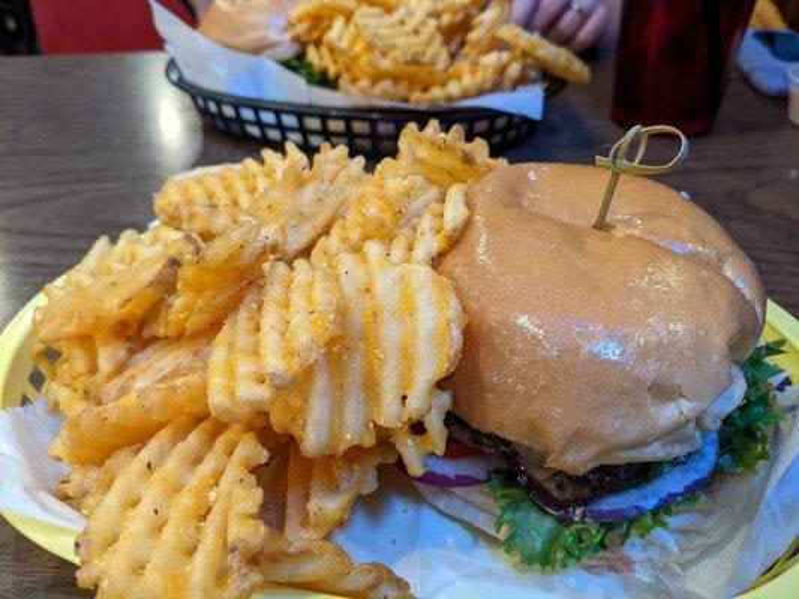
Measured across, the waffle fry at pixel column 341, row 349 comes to 6.3 cm.
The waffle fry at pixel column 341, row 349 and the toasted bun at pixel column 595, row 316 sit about 8.5 cm from each other.
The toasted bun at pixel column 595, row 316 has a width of 10.1 cm.
